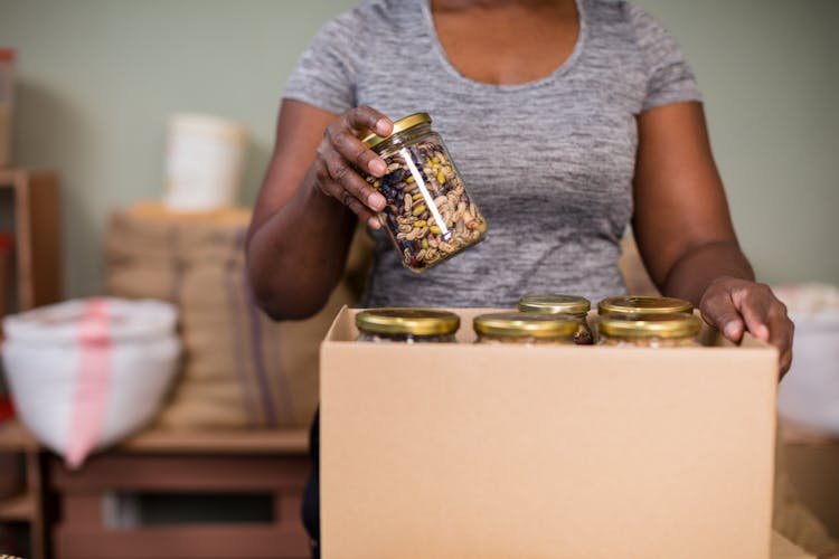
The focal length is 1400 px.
**Question:** How big is the gold jar lid @ (525, 324) along its longest side? In cm, please.
**Answer:** 7.4

**Question:** Can you measure the glass jar @ (423, 196) to the gold lid in box @ (407, 321)? In cm, please.
**Answer:** 13.0

**Question:** Quick check: the glass jar @ (423, 196) wider than 10 cm? Return a boolean.
**Answer:** false

